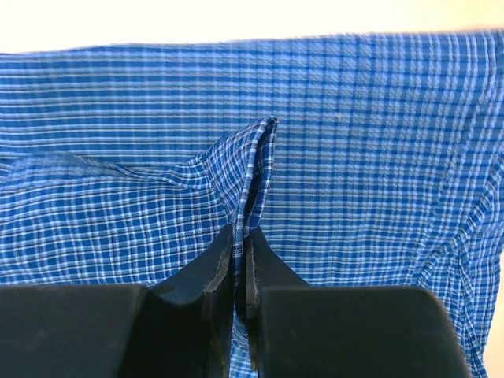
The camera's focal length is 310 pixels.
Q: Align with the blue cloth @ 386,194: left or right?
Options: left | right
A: right
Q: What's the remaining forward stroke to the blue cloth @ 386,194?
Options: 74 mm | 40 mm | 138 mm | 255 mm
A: 40 mm
